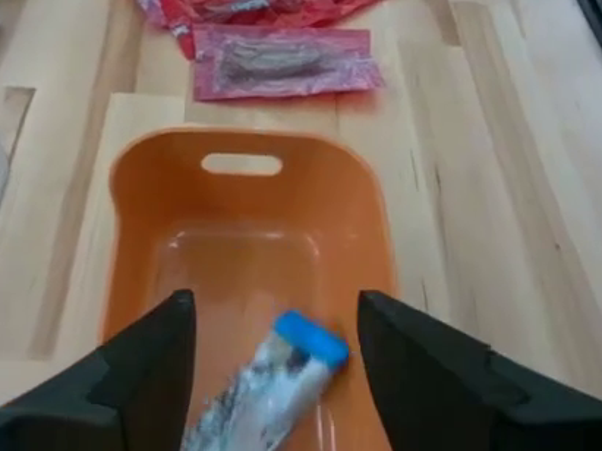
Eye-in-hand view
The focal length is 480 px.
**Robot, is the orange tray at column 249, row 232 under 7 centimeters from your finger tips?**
no

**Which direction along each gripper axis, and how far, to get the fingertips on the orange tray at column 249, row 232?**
left 0.4 centimeters, down 2.5 centimeters, forward 11.7 centimeters

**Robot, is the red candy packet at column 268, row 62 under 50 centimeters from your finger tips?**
yes

